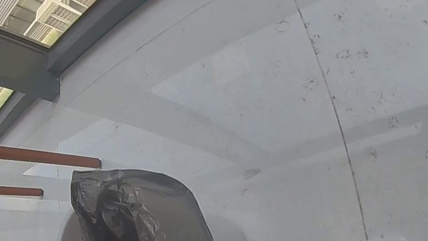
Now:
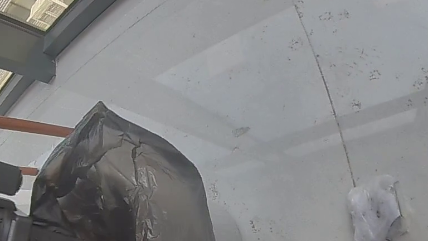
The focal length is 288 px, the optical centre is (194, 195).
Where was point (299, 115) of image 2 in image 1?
[312, 159]
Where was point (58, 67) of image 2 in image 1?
[62, 85]
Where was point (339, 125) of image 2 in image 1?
[352, 173]
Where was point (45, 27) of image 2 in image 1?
[50, 39]
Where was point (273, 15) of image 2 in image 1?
[287, 48]
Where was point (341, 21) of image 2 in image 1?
[359, 60]
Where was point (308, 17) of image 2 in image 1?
[324, 53]
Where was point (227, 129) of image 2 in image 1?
[237, 168]
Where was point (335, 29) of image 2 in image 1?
[352, 69]
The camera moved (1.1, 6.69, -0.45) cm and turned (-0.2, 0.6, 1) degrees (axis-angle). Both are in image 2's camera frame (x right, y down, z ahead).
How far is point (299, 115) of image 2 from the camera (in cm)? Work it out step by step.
Match in image 1: (312, 159)
Lens distortion: too large to triangulate
Estimated depth ~ 44.1 cm
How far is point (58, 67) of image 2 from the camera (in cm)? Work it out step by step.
Match in image 1: (62, 85)
Lens distortion: too large to triangulate
Estimated depth ~ 92.0 cm
